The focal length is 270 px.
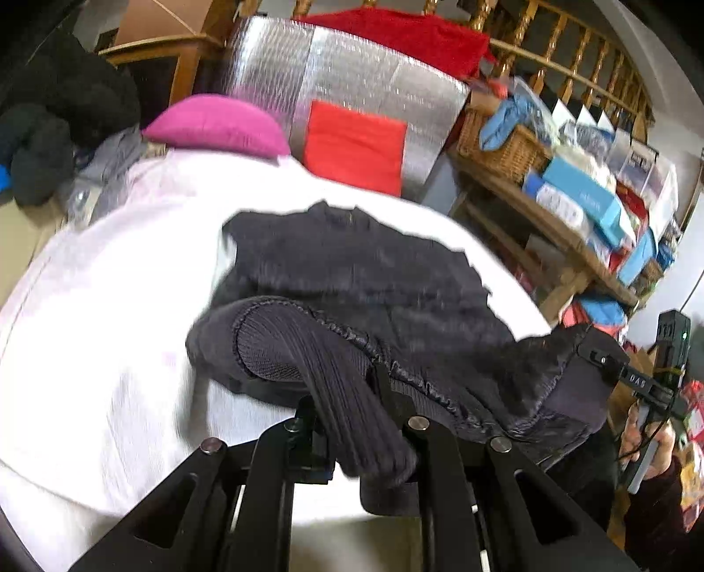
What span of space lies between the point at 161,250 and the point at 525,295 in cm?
90.9

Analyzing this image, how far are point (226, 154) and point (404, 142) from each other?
74.2 centimetres

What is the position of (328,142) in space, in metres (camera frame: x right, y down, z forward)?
(-0.084, -0.529, 0.895)

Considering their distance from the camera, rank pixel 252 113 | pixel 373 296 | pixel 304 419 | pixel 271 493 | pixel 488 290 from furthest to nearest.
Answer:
pixel 252 113 > pixel 488 290 > pixel 373 296 > pixel 304 419 > pixel 271 493

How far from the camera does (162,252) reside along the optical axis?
14.24 inches

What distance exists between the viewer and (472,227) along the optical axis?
1.287 meters

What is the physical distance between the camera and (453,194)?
1.315 m

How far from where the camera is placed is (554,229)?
2.039 ft

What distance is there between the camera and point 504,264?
1124mm

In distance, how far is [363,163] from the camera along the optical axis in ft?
3.038

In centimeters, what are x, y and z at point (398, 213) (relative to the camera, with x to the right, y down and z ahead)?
(14.2, -22.2, 80.0)

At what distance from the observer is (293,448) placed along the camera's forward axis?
0.226ft

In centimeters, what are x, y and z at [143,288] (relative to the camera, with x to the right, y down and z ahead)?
(-29.2, -0.2, 29.8)

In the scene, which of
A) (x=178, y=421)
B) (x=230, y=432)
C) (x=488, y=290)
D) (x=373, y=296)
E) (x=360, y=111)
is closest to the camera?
(x=178, y=421)

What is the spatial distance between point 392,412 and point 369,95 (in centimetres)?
118.5

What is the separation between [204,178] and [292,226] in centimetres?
30.6

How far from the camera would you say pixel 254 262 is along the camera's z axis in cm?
34.1

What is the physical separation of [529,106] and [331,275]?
36.18 inches

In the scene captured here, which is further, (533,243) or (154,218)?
(533,243)

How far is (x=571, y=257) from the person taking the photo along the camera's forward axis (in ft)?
2.043

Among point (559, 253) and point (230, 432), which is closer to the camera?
point (230, 432)

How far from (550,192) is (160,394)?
1.048 metres

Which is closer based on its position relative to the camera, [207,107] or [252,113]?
[207,107]
